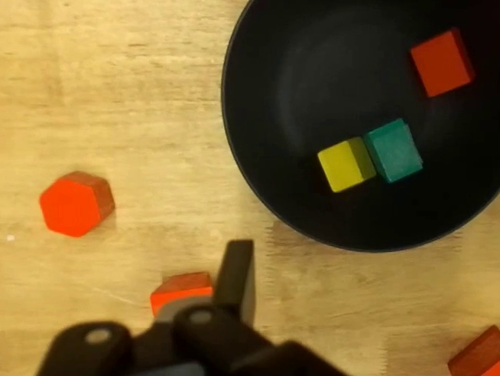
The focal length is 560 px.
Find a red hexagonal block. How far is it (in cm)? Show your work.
Location: (74, 204)
Edge pixels: (44, 217), (110, 190)
Size in pixels = √((110 − 44)² + (217 − 190)²) = 71 px
Real size ≈ 4.3 cm
Depth = focal length × real size ÷ size in pixels = 560 × 4.3 ÷ 71 = 33.9 cm
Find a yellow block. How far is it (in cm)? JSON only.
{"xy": [345, 165], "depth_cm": 36.4}
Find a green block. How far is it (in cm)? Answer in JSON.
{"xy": [394, 150], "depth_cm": 34.2}
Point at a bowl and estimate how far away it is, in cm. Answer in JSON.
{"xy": [323, 36], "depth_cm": 35.3}
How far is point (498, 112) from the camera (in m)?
0.332
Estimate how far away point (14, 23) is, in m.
0.356
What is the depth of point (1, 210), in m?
0.380
